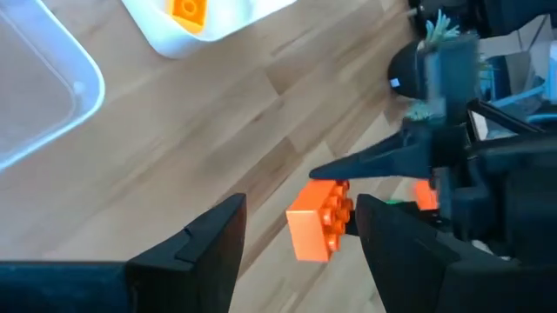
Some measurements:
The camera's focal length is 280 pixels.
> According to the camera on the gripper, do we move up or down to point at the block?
down
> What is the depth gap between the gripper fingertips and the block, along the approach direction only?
about 2.0 inches
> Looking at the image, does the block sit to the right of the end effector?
yep
